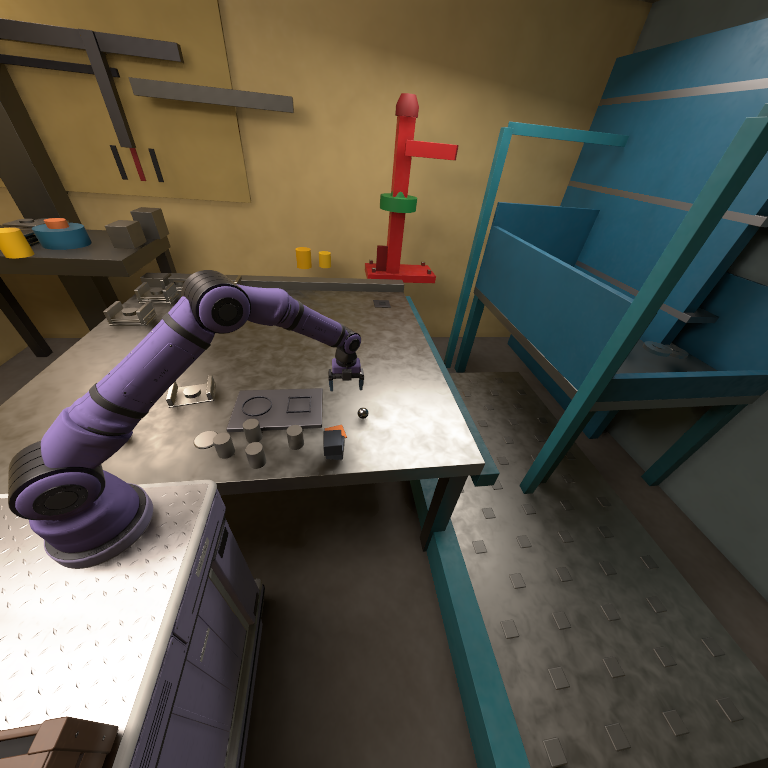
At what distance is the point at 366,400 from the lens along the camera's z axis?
1.313 metres

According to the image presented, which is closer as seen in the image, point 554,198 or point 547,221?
point 547,221

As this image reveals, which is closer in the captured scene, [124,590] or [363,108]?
[124,590]

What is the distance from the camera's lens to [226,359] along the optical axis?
1.462m

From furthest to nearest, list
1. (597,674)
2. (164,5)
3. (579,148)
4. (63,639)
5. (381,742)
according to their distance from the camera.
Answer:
(579,148)
(164,5)
(597,674)
(381,742)
(63,639)

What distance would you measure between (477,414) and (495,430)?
18.3 centimetres

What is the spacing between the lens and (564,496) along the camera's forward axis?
1.820m

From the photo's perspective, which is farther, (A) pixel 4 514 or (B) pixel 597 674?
(B) pixel 597 674

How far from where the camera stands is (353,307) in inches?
79.49

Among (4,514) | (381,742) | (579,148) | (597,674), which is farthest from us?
(579,148)

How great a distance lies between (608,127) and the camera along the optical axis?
7.201 ft

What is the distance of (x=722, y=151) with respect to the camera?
5.131ft

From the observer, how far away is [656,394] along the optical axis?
4.835 ft

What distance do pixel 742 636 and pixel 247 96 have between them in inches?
159.07

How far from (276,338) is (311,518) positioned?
1036 millimetres

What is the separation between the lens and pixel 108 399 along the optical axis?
57.2cm

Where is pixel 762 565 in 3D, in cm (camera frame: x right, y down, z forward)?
(200.3, 96.0, 161.9)

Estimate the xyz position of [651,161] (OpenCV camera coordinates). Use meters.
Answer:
(1.669, -1.388, 1.909)

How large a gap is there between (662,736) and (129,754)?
165.1 centimetres

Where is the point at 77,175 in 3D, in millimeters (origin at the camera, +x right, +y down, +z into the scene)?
(-2200, -1497, 2196)

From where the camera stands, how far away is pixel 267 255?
2735mm

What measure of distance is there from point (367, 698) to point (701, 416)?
2.357 meters

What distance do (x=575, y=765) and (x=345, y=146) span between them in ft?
11.395
